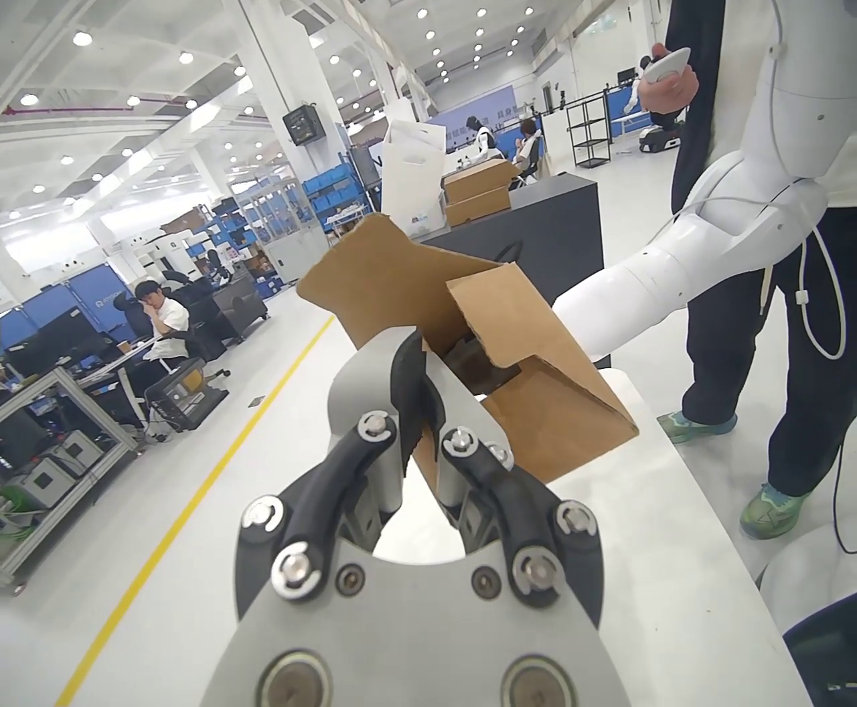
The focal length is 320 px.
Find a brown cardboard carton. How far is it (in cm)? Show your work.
Position in the image: (495, 199)
Endpoints: (446, 217), (509, 196)
Apparent size = sqrt((509 - 446)^2 + (217 - 196)^2) = 66 px
True size ≈ 20.8 cm
Depth = focal length * true size / apparent size = 320 * 20.8 / 66 = 100.8 cm
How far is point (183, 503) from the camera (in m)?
1.79
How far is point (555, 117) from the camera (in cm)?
535.3
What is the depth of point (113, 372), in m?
2.39
